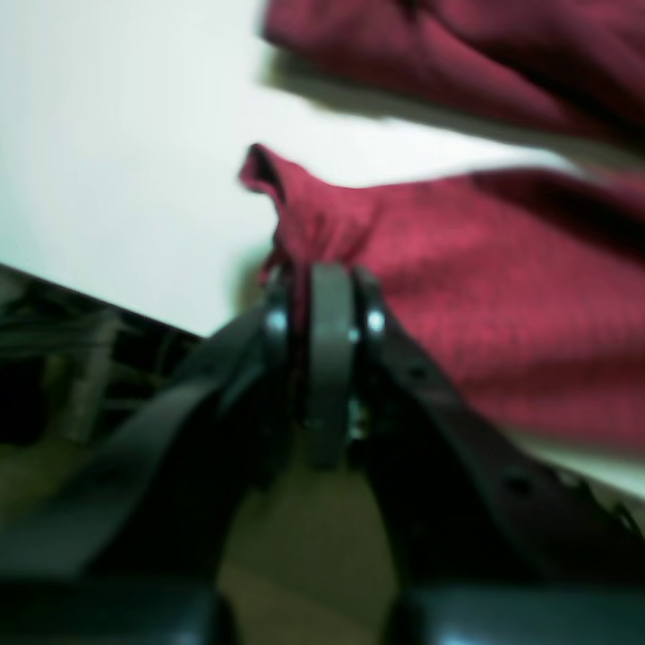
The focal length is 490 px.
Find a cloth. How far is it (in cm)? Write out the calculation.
Location: (638, 310)
Edges: (536, 431), (594, 180)
Apparent size = sqrt((594 - 536)**2 + (431 - 180)**2) = 258 px
True size ~ 7.2 cm
Depth = focal length * true size / apparent size = 490 * 7.2 / 258 = 13.7 cm
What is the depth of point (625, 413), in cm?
13.2
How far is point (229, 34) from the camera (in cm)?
16.1
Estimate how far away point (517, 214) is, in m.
0.143
